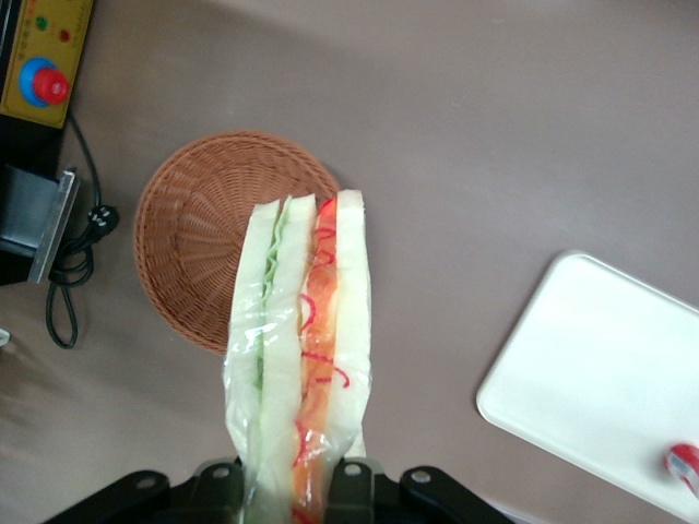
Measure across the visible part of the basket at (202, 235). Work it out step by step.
Real size ≈ 27.7 cm
Edges: (157, 308), (278, 137)
Apparent size = sqrt((278 - 157)^2 + (308 - 137)^2) = 209 px
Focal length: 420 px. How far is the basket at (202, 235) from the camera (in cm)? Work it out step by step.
Depth = focal length * real size / apparent size = 420 * 27.7 / 209 = 55.7 cm
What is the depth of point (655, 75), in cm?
52.5
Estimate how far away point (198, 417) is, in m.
0.633
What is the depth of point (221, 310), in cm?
58.9
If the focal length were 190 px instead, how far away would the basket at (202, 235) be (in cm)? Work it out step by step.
Depth = focal length * real size / apparent size = 190 * 27.7 / 209 = 25.2 cm
